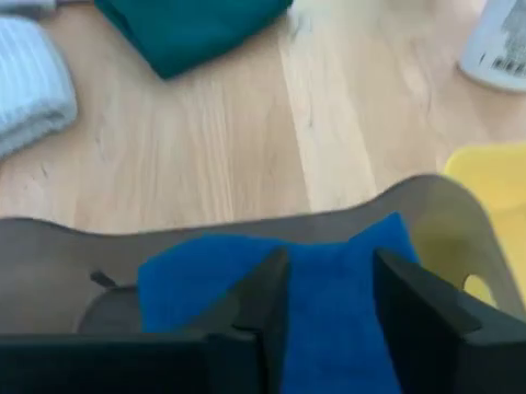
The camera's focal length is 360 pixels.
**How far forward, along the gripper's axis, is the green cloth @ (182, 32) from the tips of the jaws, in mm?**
186 mm

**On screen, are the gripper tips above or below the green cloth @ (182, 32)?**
Below

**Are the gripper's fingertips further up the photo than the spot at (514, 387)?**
Yes

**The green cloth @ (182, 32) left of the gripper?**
Yes

